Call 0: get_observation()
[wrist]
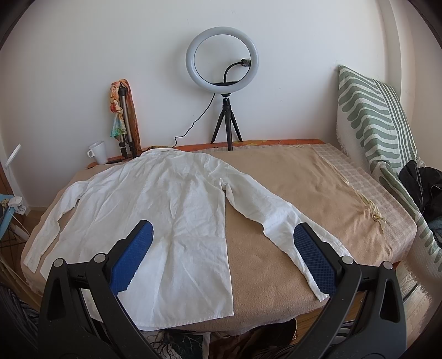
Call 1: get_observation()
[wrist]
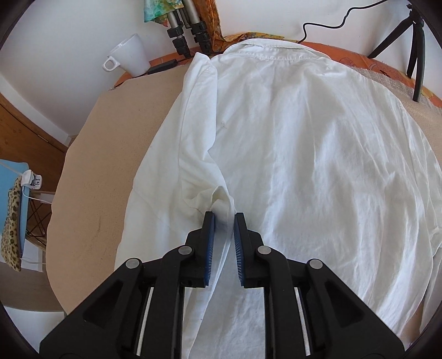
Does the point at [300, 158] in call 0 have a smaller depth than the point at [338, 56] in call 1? no
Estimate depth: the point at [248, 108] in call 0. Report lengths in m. approximately 0.67 m
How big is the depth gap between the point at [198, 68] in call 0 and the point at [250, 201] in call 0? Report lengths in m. approximately 0.21 m
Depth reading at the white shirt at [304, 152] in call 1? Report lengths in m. approximately 0.14 m
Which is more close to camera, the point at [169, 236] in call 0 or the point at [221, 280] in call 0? the point at [221, 280] in call 0
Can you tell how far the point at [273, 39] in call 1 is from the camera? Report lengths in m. approximately 0.21 m
